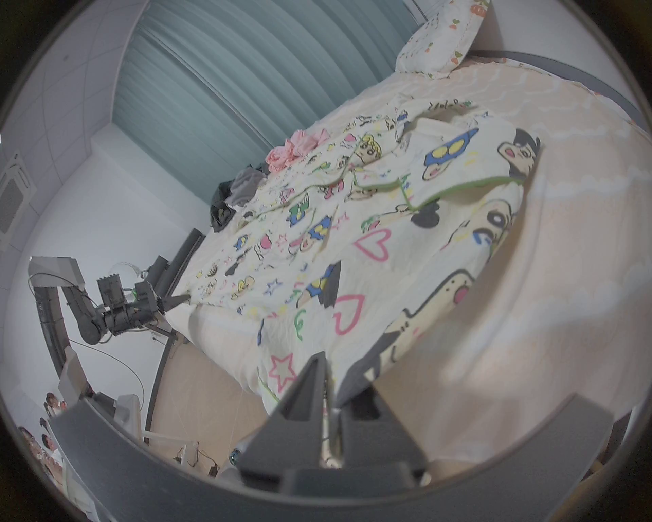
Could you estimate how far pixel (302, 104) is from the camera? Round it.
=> Roughly 47 in from the viewpoint.
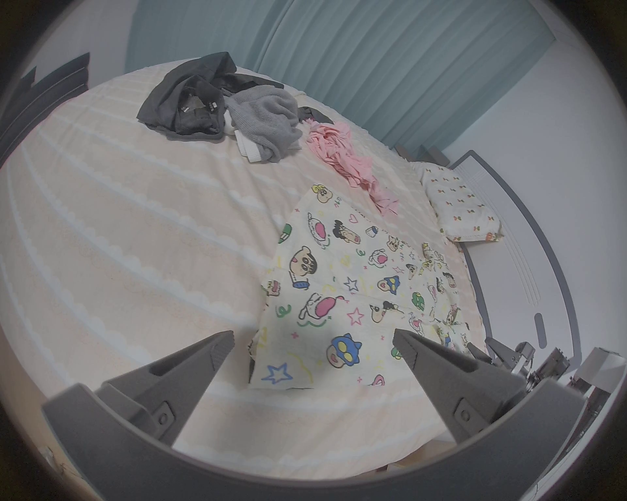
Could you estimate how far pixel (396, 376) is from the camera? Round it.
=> Roughly 8 in from the viewpoint.
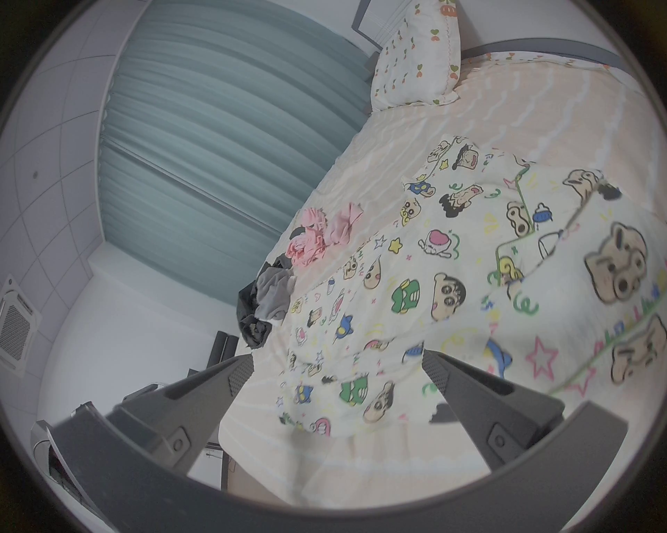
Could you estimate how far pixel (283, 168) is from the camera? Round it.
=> Roughly 53 in from the viewpoint.
